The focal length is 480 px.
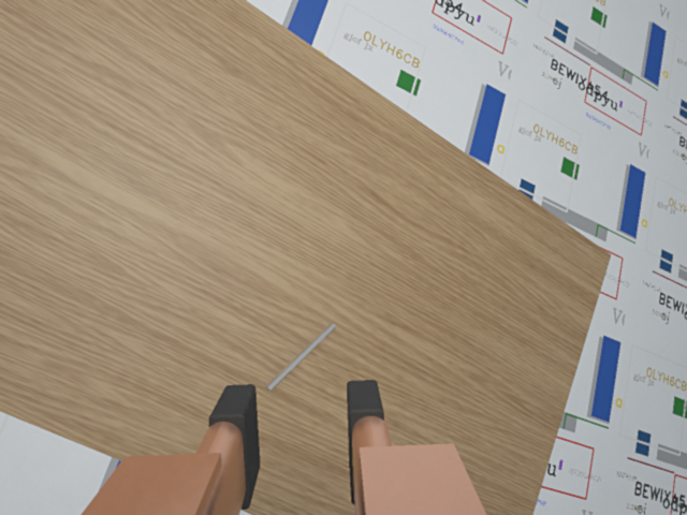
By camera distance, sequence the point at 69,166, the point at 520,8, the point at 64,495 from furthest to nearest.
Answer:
the point at 520,8 > the point at 69,166 > the point at 64,495

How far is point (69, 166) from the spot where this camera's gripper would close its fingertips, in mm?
263

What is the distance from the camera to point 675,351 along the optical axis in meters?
0.470

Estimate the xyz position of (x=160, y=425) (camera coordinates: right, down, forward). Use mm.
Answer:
(-116, 106, 302)

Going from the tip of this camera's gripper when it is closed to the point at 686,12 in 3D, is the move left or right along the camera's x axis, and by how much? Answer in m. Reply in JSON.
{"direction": "right", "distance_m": 0.408}

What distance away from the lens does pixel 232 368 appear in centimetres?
32.2

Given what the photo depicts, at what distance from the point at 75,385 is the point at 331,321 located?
168mm

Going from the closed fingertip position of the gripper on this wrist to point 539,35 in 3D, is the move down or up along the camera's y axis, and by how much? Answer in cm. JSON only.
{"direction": "up", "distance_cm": 26.0}

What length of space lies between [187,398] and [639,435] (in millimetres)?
400

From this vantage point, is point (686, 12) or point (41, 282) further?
point (686, 12)

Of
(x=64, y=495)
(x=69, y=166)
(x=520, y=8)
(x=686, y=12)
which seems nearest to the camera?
(x=64, y=495)

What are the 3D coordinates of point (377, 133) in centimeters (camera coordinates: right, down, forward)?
(2.7, -10.0, 38.8)

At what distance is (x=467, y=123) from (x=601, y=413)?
0.932 feet

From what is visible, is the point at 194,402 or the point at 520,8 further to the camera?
the point at 520,8

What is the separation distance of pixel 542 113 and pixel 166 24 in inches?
13.21

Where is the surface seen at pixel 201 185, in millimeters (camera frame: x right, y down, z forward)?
(-99, -50, 333)

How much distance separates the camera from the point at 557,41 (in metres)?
0.475

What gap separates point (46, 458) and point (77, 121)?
0.208m

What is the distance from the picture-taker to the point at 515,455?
390mm

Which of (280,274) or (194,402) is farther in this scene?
(280,274)

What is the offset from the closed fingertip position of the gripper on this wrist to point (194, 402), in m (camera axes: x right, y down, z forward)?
(-0.086, 0.050, 0.185)

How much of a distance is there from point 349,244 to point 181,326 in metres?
0.134

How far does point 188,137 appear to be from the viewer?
33.4cm

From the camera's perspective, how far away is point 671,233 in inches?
19.38

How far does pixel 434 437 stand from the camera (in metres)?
0.367

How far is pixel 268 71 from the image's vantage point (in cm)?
36.2

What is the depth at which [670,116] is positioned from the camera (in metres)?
0.518
